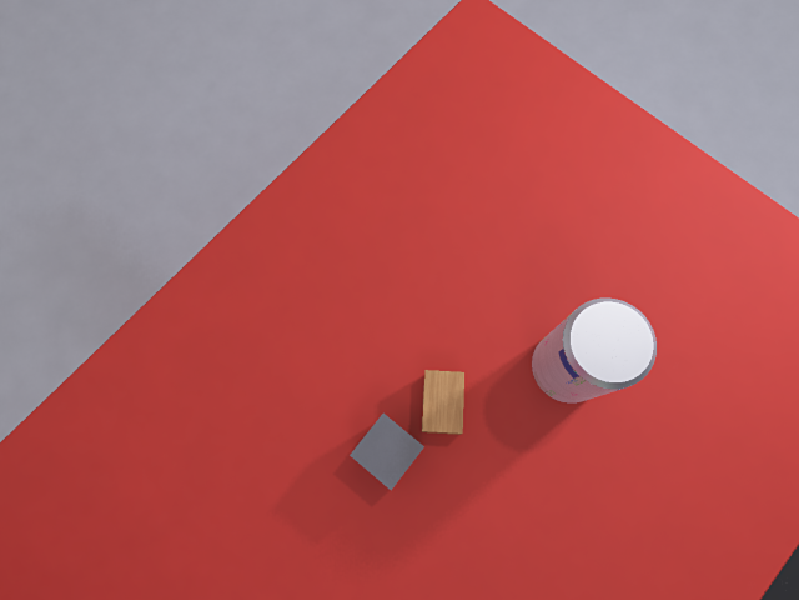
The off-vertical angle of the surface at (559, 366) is 0°.
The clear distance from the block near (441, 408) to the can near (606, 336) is 6cm.
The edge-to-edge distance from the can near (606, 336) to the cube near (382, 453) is 12cm.
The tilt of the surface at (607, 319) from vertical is 90°.
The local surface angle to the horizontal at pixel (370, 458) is 0°.
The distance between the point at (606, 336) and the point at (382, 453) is 20cm.
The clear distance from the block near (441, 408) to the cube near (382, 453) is 1cm.
